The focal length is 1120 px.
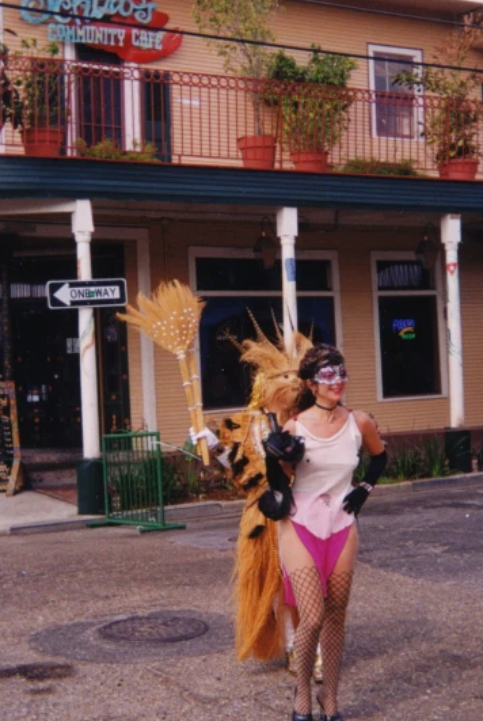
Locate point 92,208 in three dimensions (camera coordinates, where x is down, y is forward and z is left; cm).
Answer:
(-195, 1452, 191)

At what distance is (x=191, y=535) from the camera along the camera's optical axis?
11366 mm

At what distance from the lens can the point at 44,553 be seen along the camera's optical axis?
10.4 metres

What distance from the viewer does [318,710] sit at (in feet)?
18.1

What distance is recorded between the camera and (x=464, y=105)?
16.3m

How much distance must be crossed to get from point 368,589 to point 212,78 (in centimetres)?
881

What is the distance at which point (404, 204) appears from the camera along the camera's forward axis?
15383 mm

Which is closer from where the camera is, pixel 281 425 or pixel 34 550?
pixel 281 425

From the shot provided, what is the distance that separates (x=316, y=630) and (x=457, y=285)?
1114cm

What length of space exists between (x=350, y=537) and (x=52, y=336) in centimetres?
1098

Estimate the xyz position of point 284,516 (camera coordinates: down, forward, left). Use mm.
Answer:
(721, 5176, -198)

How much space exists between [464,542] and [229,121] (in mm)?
8129

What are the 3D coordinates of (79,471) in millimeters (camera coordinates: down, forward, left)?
(1240, 12568, 1805)

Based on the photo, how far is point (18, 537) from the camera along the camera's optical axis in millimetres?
11729

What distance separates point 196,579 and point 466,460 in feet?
24.2

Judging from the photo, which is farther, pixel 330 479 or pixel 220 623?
pixel 220 623

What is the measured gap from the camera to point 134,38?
15366 millimetres

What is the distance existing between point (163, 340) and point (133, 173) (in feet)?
17.6

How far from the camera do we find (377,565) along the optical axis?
912cm

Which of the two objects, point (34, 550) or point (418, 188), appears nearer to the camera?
point (34, 550)

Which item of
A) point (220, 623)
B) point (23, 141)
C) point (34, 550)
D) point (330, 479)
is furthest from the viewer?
point (23, 141)

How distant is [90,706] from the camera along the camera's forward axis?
5.64m

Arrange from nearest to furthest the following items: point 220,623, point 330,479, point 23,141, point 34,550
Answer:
1. point 330,479
2. point 220,623
3. point 34,550
4. point 23,141
